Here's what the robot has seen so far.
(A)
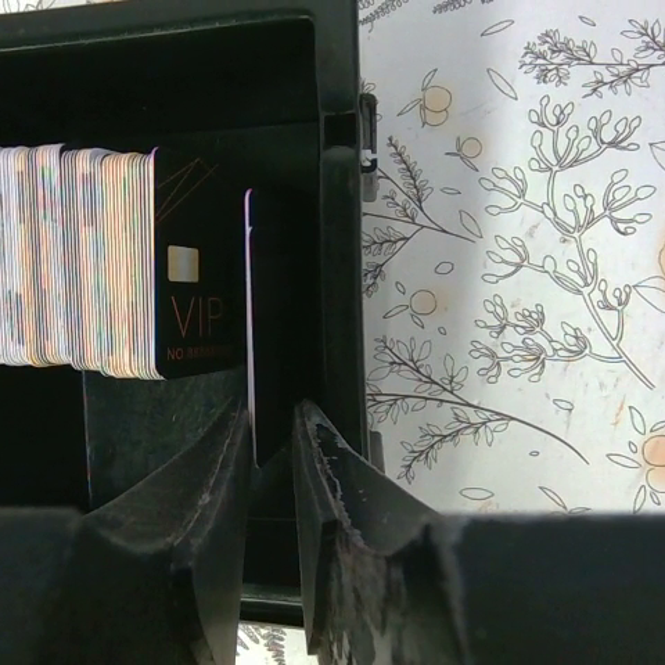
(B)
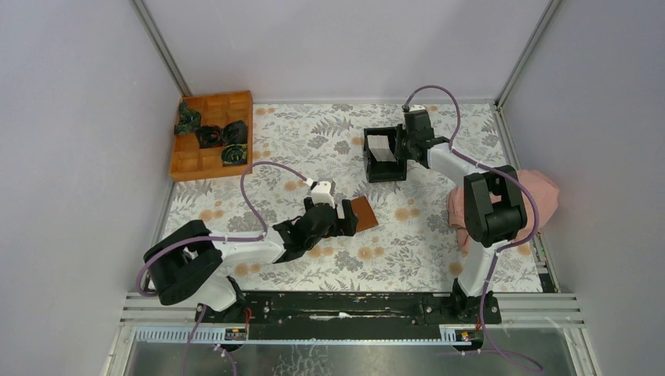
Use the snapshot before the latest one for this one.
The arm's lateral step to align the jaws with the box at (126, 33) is 3.4 cm to the left.
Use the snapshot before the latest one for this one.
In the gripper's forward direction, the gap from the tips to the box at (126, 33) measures 6.3 cm.
